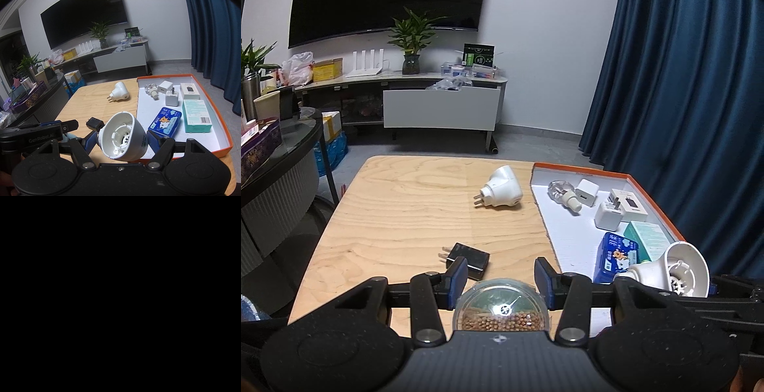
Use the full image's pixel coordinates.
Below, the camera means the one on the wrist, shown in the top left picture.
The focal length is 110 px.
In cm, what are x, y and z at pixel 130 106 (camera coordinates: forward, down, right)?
(38.1, 0.1, 3.2)

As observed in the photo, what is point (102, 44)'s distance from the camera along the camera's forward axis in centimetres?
131.8

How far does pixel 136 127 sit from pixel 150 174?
0.05 m

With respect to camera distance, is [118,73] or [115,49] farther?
[118,73]

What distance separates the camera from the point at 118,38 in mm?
1454

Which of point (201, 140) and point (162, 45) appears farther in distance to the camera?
point (162, 45)

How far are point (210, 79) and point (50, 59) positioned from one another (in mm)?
2227

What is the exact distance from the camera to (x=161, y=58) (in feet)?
5.19

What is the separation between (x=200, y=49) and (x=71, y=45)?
191.4cm

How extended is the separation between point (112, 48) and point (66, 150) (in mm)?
1365

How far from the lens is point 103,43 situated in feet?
4.30

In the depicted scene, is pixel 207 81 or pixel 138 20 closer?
pixel 207 81

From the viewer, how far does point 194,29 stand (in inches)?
37.83

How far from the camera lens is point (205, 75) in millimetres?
1060

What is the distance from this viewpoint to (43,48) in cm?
155.8

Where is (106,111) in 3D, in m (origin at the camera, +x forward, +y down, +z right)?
(0.390, 0.018, -0.051)

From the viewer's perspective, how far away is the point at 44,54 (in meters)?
1.64
